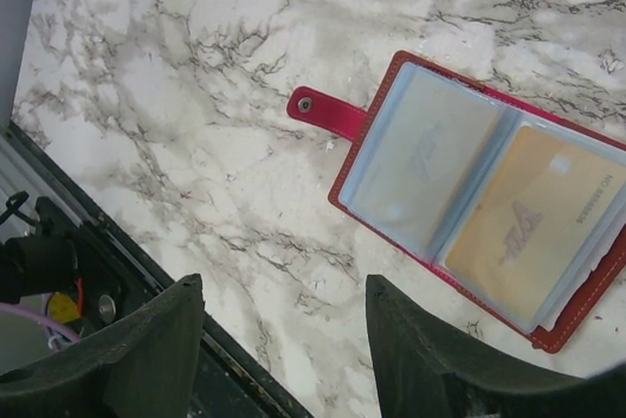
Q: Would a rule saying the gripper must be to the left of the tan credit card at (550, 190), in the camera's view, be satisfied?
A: yes
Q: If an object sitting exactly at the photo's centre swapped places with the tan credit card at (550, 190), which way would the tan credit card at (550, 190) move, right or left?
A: left
